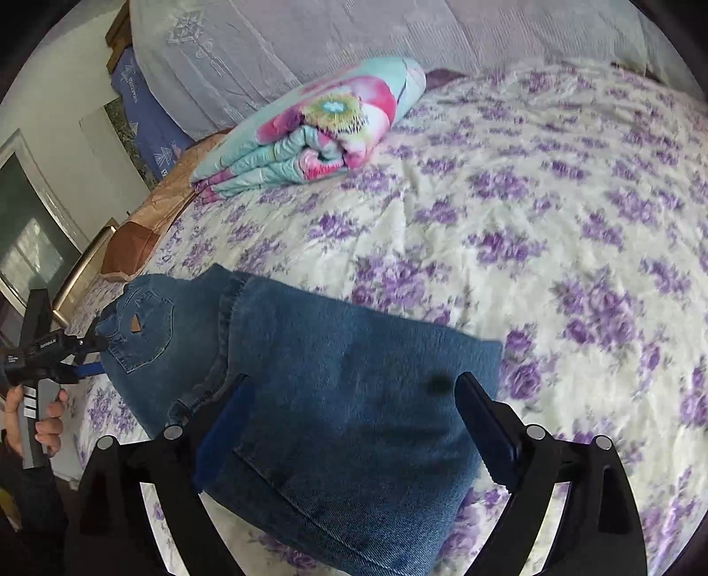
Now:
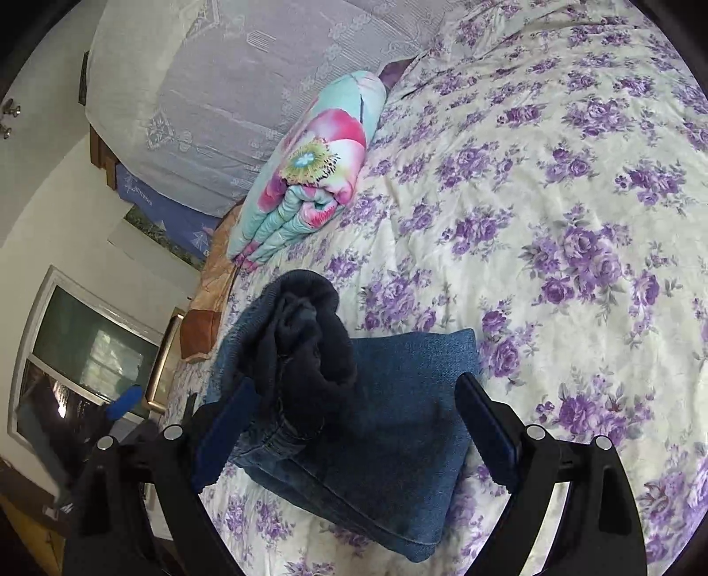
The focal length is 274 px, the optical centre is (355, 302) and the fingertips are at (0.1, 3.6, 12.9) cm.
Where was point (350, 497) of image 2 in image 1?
[323, 518]
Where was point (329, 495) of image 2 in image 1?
[289, 510]
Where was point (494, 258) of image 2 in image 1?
[523, 280]
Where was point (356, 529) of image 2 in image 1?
[320, 554]
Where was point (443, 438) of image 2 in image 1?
[454, 459]
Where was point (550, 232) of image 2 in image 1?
[579, 279]
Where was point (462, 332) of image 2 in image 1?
[493, 342]
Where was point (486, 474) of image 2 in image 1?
[493, 499]
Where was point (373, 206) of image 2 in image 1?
[385, 181]
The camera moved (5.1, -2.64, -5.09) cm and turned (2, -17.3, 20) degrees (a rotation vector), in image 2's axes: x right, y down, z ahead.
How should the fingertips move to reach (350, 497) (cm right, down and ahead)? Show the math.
Match in image 1: (323, 518)
Lens distortion: too large to triangulate
Depth by eye ≈ 13.7 cm
Right of the camera ≈ -0.3 cm
Down from the camera ≈ 12.0 cm
From the fingertips = (right, down, depth) - fingertips = (-0.3, 12.0, 13.7) - (0.1, 3.6, 12.9) = (-0.4, 8.4, 0.8) cm
Between the fingers? no
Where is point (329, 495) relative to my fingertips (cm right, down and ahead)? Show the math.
Match in image 1: (289, 510)
Lens distortion: noticeable, but triangulation still works here
Corrected for the turn = (289, 510) rotated by (-2, 17.3, -20) degrees = (450, 524)
Disparity in x = 450 - 329 = 121 px
Pixels from centre = 450 - 355 = 95 px
Depth = (focal length * move right - pixels from centre * move ahead) / disparity = (274 * 5.1 - 95 * (-5.09)) / 121 = (1397.4 - (-483.55)) / 121 = 1880.95 / 121 = 15.5 cm
Right of the camera ≈ -1.8 cm
Down from the camera ≈ 13.4 cm
From the fingertips = (right, down, depth) - fingertips = (-1.8, 13.4, 15.5) - (0.1, 3.6, 12.9) = (-1.9, 9.8, 2.6) cm
Between the fingers? no
